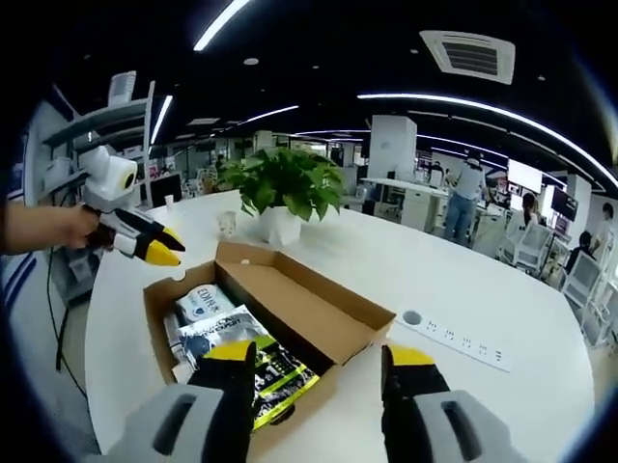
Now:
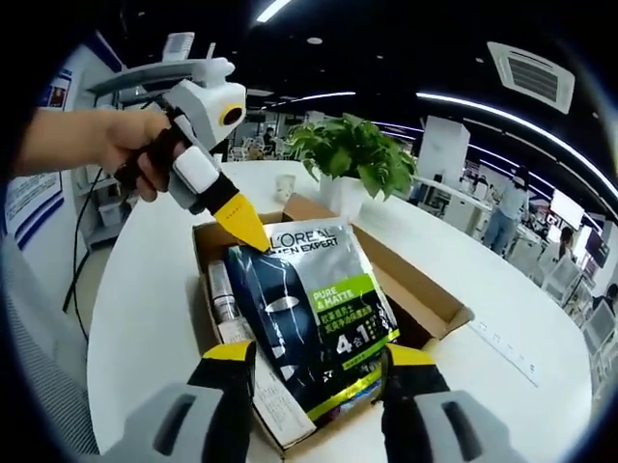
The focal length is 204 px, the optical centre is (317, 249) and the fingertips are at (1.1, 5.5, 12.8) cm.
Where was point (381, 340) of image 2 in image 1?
[291, 373]
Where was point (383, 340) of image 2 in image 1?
[293, 373]
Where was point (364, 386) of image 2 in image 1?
[283, 407]
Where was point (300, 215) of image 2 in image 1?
[230, 260]
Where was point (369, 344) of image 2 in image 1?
[279, 377]
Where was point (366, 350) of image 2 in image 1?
[277, 382]
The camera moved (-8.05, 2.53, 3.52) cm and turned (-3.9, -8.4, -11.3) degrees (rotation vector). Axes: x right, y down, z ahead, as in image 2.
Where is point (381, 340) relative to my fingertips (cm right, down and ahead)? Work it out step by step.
In image 1: (291, 373)
Lens distortion: too large to triangulate
Depth ~ 15.9 cm
Right of the camera ~ 5.6 cm
Down from the camera ~ 7.9 cm
Offset = (right, down, depth) - fingertips = (5.6, 7.9, 15.9) - (1.1, 5.5, 12.8) = (4.5, 2.4, 3.1) cm
Would the fingertips close on that exact spot? no
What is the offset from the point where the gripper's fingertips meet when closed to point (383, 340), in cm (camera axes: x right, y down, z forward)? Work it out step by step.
In image 1: (293, 373)
Lens distortion: too large to triangulate
Depth ~ 15.9 cm
Right of the camera ~ 5.8 cm
Down from the camera ~ 7.9 cm
Offset = (right, down, depth) - fingertips = (5.8, 7.9, 15.9) - (1.1, 5.5, 12.8) = (4.7, 2.4, 3.1) cm
Would the fingertips close on that exact spot? no
